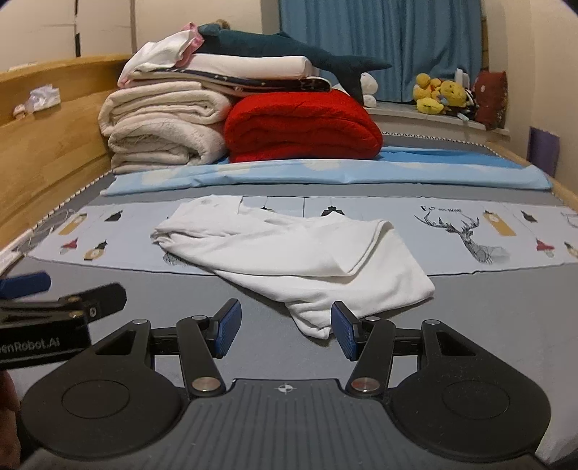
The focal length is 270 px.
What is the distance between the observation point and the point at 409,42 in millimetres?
1504

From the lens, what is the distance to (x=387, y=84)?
1.732m

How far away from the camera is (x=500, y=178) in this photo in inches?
29.55

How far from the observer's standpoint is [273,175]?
2.693 feet

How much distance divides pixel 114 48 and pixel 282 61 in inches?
41.22

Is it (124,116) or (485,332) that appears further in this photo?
(124,116)

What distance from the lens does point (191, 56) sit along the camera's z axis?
2.945 feet

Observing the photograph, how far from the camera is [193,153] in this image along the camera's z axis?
965 mm

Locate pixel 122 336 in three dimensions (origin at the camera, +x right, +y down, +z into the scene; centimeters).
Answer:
(-5.4, 3.1, 7.4)

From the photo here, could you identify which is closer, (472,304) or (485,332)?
(485,332)

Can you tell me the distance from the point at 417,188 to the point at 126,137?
1.123 metres

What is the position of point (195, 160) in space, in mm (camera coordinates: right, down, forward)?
(-339, -304, 943)

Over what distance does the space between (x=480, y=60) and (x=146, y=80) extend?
2359 mm

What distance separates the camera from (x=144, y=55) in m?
0.882

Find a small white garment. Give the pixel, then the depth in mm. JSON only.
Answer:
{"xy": [289, 253], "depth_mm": 438}

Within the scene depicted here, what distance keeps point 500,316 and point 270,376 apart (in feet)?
1.192

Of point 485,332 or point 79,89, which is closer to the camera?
point 485,332

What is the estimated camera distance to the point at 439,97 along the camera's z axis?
1238 mm
